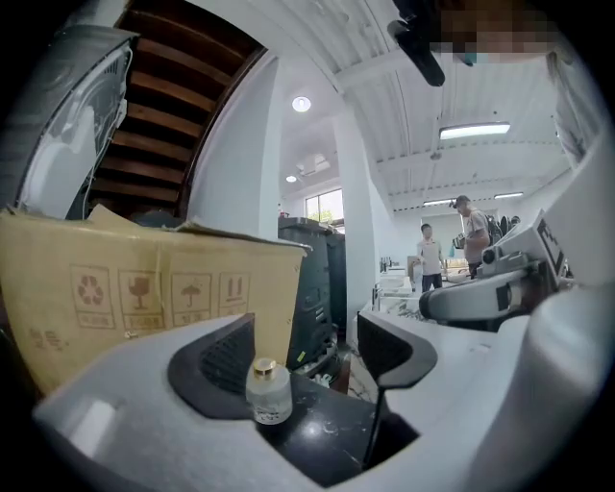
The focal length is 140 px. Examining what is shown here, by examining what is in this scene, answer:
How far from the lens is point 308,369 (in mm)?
717

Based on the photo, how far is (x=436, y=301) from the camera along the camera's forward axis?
9.3cm

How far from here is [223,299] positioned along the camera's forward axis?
0.601 ft

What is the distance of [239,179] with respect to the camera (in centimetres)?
65.5

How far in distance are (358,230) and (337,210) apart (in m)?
4.60

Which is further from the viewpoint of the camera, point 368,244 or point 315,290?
point 368,244

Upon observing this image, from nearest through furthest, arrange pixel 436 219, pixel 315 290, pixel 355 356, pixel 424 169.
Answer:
pixel 355 356 → pixel 315 290 → pixel 424 169 → pixel 436 219

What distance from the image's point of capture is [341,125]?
4.227 feet

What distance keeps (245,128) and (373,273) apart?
1.35 m

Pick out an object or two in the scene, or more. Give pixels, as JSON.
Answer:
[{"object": "bottle", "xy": [269, 392]}]

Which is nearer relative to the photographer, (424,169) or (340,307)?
(340,307)

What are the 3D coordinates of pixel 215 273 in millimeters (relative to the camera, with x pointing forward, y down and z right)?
(174, 40, -121)

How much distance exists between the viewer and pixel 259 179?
0.54m

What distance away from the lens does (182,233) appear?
14.1 centimetres

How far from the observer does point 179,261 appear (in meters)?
0.14

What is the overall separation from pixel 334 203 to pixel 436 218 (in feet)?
13.55

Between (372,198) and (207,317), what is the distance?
1325mm

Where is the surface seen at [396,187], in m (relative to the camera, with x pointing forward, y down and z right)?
(3.600, -1.591, 2.574)
